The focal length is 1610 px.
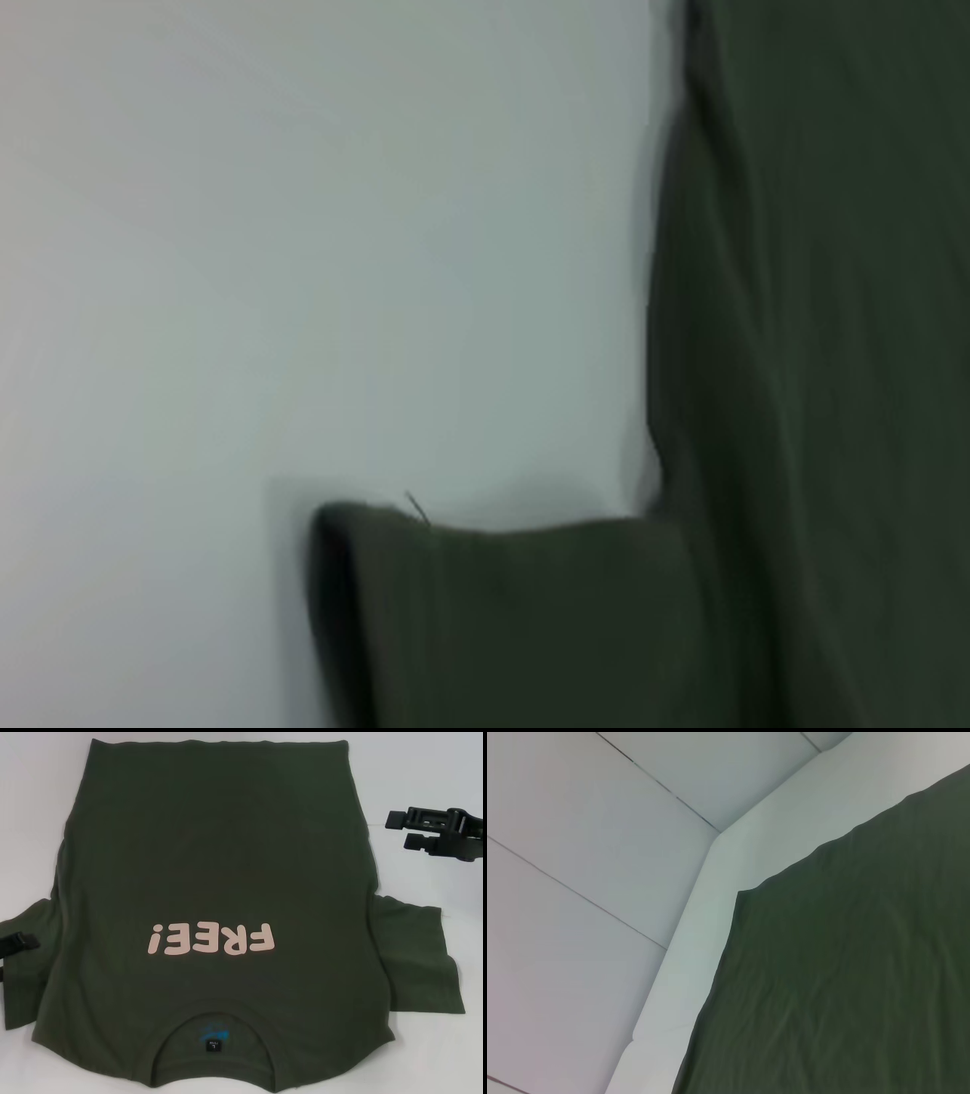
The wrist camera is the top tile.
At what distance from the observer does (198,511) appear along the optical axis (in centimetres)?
21.1

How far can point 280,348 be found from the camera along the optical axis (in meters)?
0.24

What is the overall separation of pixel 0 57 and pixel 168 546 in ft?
0.23

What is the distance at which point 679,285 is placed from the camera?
1.097 ft

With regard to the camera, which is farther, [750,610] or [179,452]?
[750,610]

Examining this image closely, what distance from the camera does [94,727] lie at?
0.18 m

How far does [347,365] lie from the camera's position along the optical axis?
24.8cm

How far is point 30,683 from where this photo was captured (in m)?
0.18

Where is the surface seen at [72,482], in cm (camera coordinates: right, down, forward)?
(-5.0, 1.4, 19.7)

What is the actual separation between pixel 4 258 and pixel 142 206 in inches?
1.13

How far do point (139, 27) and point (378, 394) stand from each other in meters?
0.07

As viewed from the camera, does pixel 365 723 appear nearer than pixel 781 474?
Yes

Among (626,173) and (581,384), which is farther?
(626,173)

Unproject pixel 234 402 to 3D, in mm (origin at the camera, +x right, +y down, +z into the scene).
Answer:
(-35, 5, 226)

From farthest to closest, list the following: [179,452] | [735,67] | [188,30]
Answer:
[735,67] > [188,30] > [179,452]

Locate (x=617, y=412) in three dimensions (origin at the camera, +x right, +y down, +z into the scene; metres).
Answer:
(0.025, 0.009, 0.305)

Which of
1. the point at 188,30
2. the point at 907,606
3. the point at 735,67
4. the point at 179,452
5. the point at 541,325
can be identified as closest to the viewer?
the point at 179,452

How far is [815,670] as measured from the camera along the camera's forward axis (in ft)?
0.94

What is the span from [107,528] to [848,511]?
197 millimetres

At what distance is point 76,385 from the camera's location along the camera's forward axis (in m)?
0.20

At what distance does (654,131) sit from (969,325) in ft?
0.46

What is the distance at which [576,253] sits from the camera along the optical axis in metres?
0.32

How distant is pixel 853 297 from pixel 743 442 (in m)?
0.11
